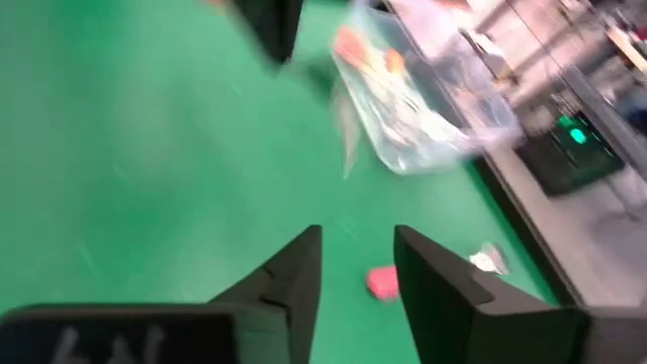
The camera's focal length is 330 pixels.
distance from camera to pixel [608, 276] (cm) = 231
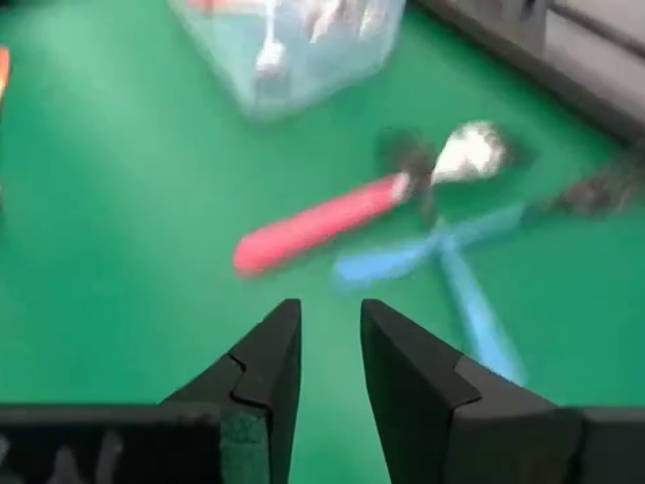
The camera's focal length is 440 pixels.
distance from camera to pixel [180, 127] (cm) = 30
